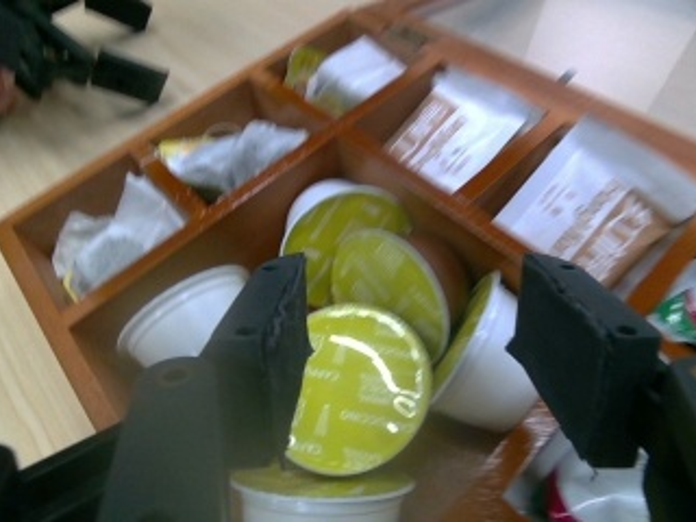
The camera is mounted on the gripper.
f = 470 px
the shiny yellow-green foil lid @ (359, 390) range from camera (metres): 0.14
the wooden box @ (40, 259) distance to camera (metres): 0.19
measured distance the shiny yellow-green foil lid @ (359, 390) to the wooden box @ (40, 259) (metres): 0.14
pixel (90, 220) depth estimate (metres): 0.21
pixel (612, 162) distance from viewpoint (metres): 0.16
pixel (590, 85) observed depth (metres): 0.25
pixel (214, 157) distance to camera (metres): 0.19
deeper of pixel (642, 312) and pixel (301, 175): pixel (301, 175)
